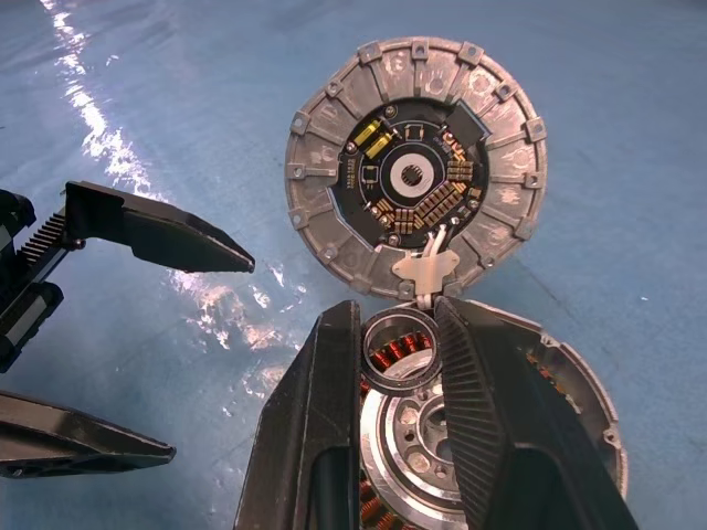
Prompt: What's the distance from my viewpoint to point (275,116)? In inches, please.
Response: 13

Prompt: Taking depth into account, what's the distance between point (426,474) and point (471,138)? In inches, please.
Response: 5

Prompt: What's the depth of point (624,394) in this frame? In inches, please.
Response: 7

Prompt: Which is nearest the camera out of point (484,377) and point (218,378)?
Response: point (484,377)

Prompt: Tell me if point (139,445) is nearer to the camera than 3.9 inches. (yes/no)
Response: No.

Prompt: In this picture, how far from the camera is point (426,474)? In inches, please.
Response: 6

